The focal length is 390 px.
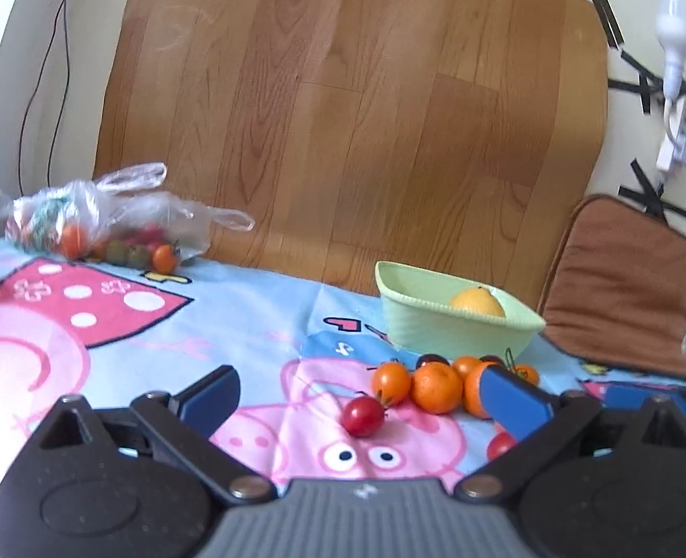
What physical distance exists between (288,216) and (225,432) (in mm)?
390

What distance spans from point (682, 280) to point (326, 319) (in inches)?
25.55

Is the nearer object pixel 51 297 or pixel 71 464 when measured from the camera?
pixel 71 464

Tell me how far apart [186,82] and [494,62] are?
1.450ft

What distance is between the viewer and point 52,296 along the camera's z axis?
278 mm

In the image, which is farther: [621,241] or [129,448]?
[621,241]

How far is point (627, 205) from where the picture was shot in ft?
1.64

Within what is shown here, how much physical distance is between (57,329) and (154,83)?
42.8 centimetres

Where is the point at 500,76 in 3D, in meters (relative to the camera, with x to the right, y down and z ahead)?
(0.213, -0.280, 0.456)

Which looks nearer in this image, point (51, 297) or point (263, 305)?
point (51, 297)

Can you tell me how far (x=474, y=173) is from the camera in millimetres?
504

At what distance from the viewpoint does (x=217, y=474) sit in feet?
0.21

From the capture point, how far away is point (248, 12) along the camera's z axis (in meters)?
0.46

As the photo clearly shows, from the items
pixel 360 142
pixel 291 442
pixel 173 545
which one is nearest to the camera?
pixel 173 545

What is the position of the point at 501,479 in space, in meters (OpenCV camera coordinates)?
(0.028, 0.036, 0.060)

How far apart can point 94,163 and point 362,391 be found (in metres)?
0.57

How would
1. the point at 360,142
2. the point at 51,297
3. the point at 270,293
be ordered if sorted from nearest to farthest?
the point at 51,297 < the point at 270,293 < the point at 360,142

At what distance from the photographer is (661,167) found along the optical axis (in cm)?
46.6

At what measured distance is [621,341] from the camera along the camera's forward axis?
51.6cm

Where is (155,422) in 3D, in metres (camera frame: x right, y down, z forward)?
(-0.045, 0.034, 0.081)

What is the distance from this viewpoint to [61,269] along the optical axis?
0.33m

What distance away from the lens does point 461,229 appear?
540mm

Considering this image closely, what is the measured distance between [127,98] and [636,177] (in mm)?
831
